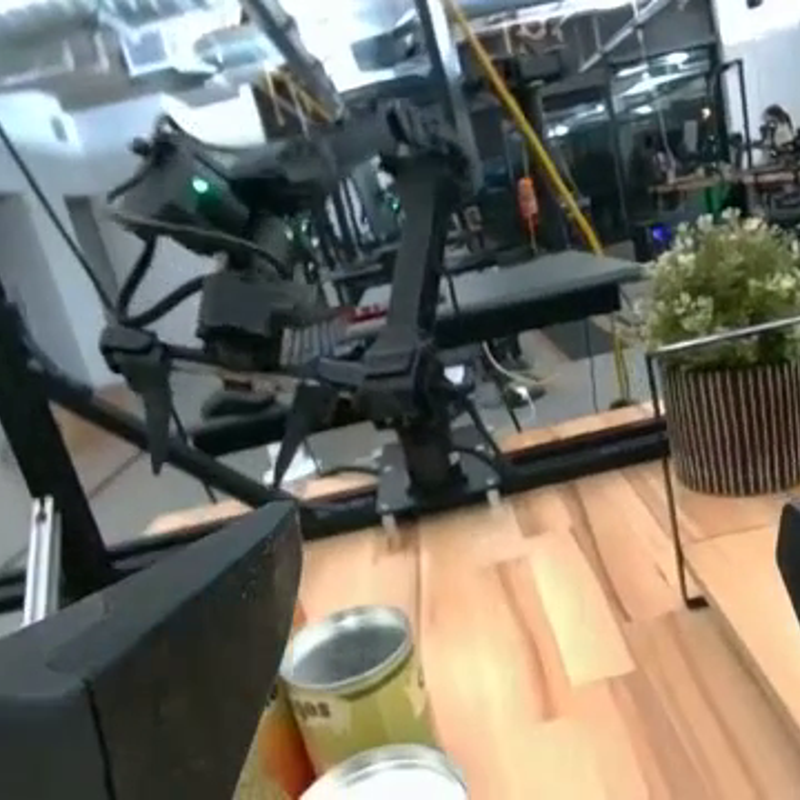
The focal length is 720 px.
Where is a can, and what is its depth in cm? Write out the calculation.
Pixel: (352, 676)
Edges: (291, 702), (420, 669)
Apparent size = √((420 − 291)² + (702 − 669)²) = 133 px
Actual size ≈ 6.2 cm
Depth = focal length × actual size / apparent size = 720 × 6.2 / 133 = 33.6 cm
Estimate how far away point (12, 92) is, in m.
4.331
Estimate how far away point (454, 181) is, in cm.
76.0
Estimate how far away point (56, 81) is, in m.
4.276
